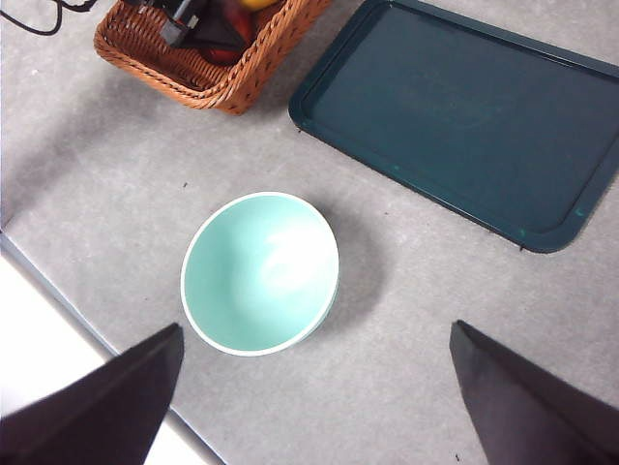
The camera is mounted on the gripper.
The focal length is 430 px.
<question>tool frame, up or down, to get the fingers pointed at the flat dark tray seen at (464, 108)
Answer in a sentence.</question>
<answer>For pointing at the flat dark tray seen at (464, 108), the required vertical shift in the gripper's frame is up.</answer>
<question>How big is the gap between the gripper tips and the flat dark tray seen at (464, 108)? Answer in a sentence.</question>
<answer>The flat dark tray seen at (464, 108) is 30.5 cm away.</answer>
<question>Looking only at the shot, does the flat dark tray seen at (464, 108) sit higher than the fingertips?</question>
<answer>Yes.</answer>
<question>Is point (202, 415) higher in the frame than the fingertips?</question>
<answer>No.</answer>
